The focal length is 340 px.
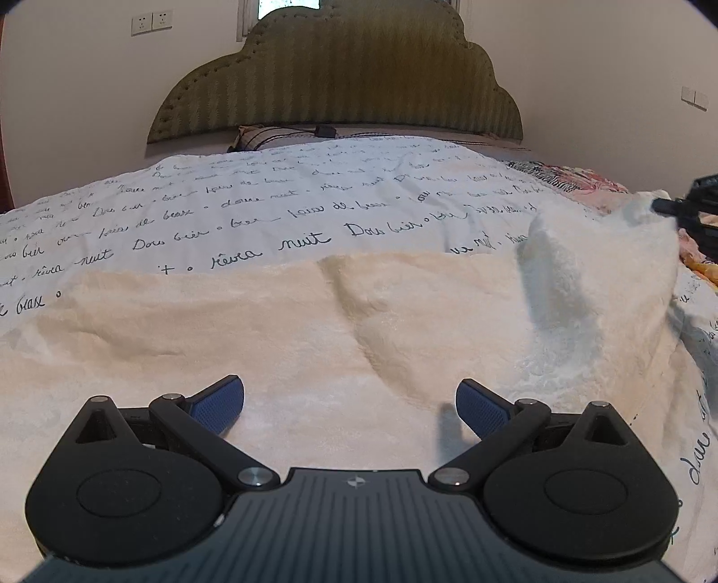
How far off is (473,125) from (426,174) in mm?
1548

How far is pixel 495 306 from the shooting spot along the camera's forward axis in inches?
8.41

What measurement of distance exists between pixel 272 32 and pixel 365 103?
1.796 feet

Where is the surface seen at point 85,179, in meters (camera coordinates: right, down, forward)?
(-1.129, -0.515, 0.999)

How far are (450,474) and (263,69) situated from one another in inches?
57.54

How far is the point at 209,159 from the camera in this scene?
0.55 metres

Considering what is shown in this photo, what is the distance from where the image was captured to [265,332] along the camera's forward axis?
17.7 centimetres

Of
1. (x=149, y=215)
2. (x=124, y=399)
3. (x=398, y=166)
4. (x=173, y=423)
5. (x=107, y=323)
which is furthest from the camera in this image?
(x=398, y=166)

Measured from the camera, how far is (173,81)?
976mm

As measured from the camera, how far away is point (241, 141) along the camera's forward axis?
109.5 centimetres

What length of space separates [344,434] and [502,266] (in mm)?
196

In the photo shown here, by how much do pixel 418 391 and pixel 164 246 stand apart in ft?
0.83

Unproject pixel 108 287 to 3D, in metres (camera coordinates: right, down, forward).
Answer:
(-0.158, -0.009, 0.173)

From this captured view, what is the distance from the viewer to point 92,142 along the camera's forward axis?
0.94 meters

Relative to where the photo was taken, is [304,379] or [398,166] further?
[398,166]

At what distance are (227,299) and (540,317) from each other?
0.20m

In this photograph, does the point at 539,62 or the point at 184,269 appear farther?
the point at 539,62

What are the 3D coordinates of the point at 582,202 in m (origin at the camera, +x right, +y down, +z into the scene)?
(0.541, -0.236, 0.643)

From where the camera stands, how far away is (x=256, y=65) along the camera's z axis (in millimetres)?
1060

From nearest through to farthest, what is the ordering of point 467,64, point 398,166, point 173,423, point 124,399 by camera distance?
point 173,423, point 124,399, point 398,166, point 467,64

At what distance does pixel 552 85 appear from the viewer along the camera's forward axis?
1.52 meters

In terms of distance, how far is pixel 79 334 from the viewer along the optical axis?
154mm

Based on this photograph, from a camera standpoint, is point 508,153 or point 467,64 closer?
point 508,153
